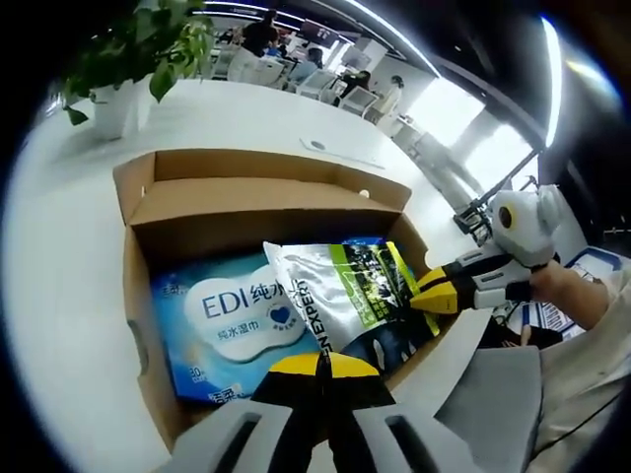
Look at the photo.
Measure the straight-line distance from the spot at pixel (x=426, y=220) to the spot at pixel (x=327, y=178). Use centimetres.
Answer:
34.4 cm
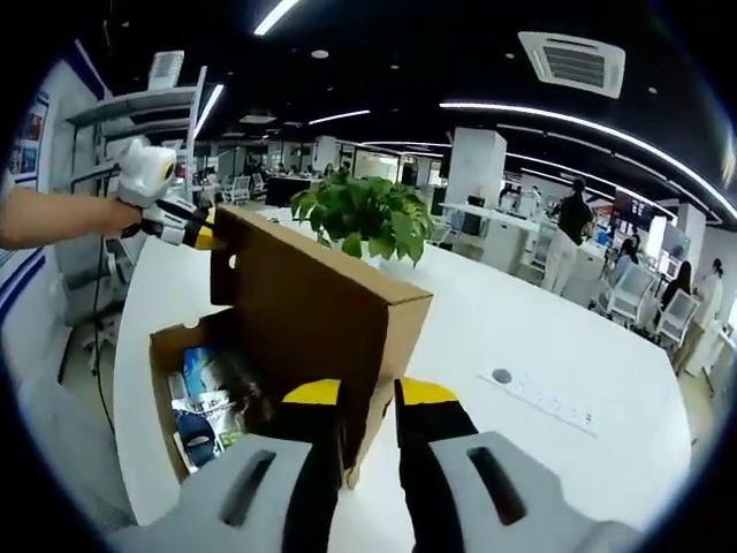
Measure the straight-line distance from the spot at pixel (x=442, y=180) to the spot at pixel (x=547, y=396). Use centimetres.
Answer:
590.1 cm
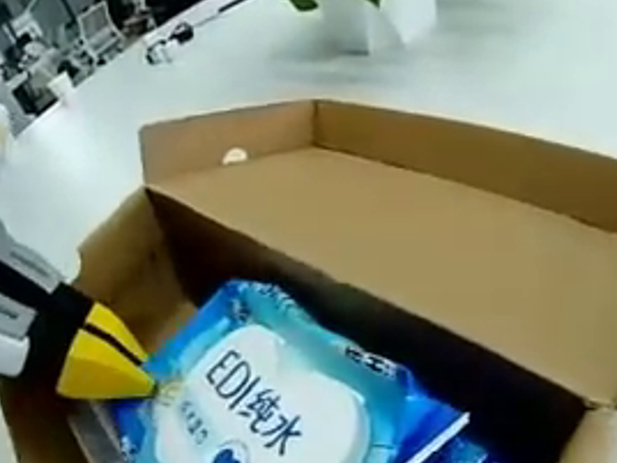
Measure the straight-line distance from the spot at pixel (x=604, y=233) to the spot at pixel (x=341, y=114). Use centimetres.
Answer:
21.2 cm
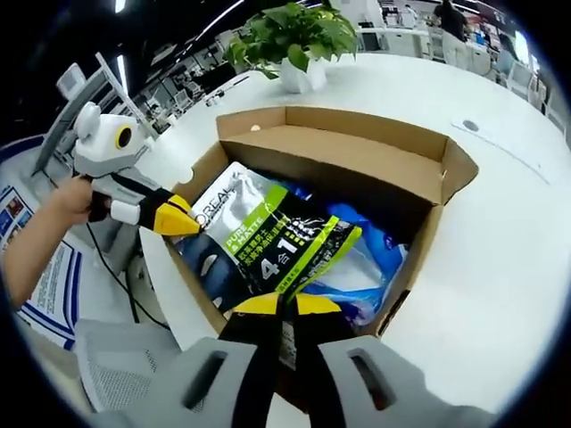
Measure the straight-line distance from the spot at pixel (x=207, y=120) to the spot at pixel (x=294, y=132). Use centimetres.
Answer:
59.6 cm
